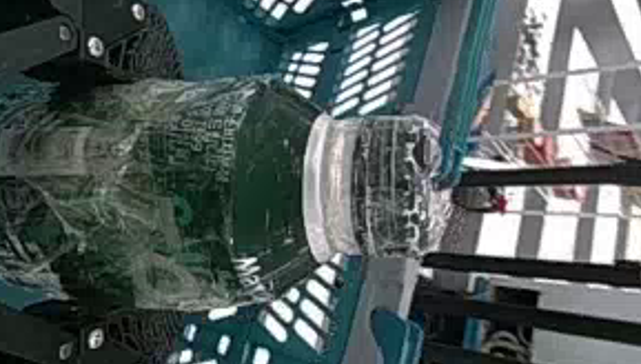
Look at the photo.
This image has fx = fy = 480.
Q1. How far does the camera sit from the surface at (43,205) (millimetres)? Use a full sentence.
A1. The surface at (43,205) sits 146 millimeters from the camera.

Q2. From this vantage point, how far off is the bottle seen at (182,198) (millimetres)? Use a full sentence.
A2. In this image, the depth of the bottle seen at (182,198) is roughly 128 millimeters.

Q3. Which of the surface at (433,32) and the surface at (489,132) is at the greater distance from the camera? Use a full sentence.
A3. Comparing the surface at (433,32) with the surface at (489,132), the object at greater depth is the surface at (489,132).

